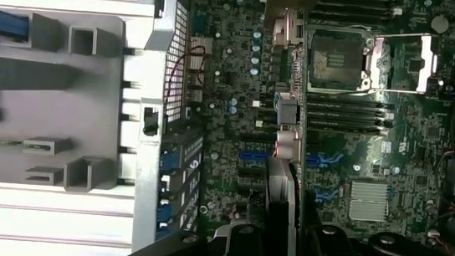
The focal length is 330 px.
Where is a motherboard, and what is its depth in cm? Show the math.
Location: (375, 142)
Endpoints: (193, 107), (447, 114)
Apparent span = sqrt((447 - 193)**2 + (114 - 107)**2) = 254 px
Real span ~ 29.2 cm
Depth = focal length * real span / apparent span = 330 * 29.2 / 254 = 37.9 cm
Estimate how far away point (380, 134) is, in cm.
37.1
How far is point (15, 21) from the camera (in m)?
0.334
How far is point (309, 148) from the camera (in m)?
0.380
